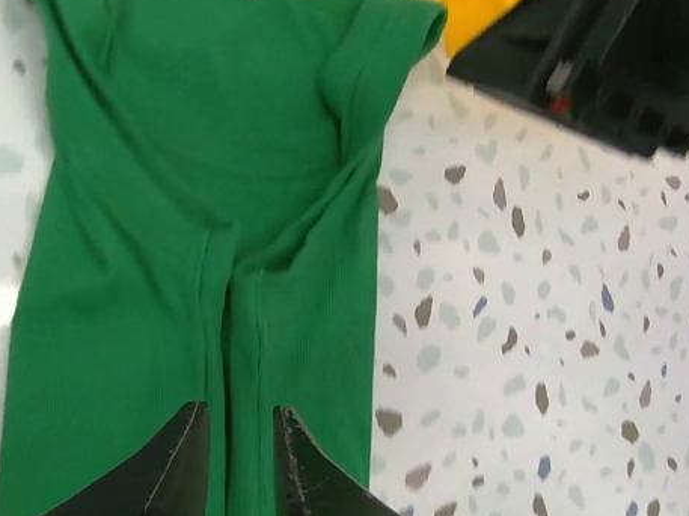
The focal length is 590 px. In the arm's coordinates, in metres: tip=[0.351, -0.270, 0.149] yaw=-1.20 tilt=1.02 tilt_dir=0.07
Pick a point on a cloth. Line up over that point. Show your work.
Cloth: at (207, 221)
Going straight down, the gripper lands at: (126, 403)
Gap right in the image ≈ 0.035 m
Gap up in the image ≈ 0.086 m
Image right, in the arm's axes = (cos(yaw), sin(yaw)) = (cos(-1.20), sin(-1.20)) = (0.362, -0.932)
Image up, in the arm's axes = (-sin(yaw), cos(yaw)) = (0.932, 0.362)
Move = gap right × image right + gap up × image up = 0.035 × (0.362, -0.932) + 0.086 × (0.932, 0.362) = (0.093, -0.001) m
New position = tip + move = (0.351, -0.270) + (0.093, -0.001) = (0.444, -0.271) m
Distance to move = √(0.093² + (-0.001)²) = 0.093 m
Lined up to begin with (within 0.02 m)? 0.093 ≥ 0.02, so no
